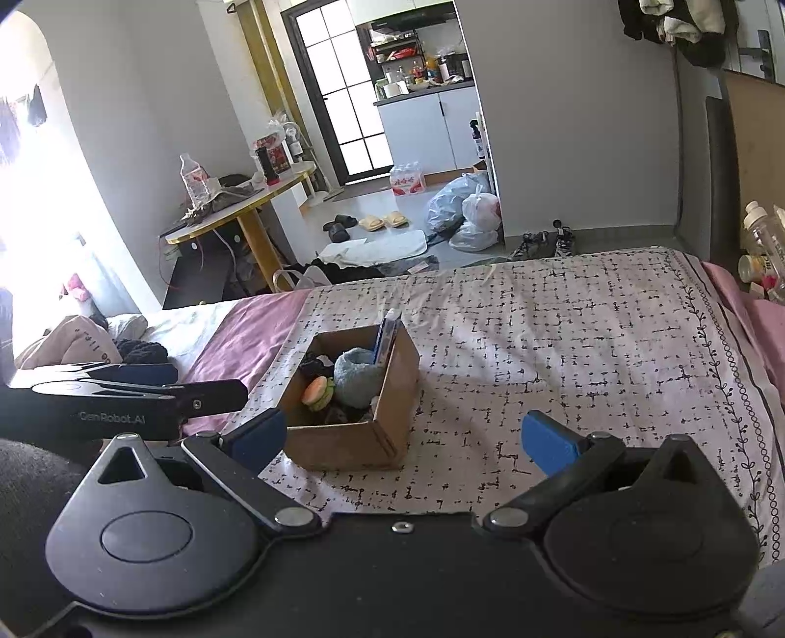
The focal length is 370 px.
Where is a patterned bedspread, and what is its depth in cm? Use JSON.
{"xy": [625, 344], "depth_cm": 50.8}
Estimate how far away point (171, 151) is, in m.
1.573
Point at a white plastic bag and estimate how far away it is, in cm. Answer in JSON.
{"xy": [405, 178], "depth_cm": 266.1}
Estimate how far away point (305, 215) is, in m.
3.036
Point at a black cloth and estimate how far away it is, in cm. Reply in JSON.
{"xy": [135, 351], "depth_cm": 79.4}
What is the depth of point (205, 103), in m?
1.450
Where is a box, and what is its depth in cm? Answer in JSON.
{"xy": [374, 444], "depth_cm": 40.7}
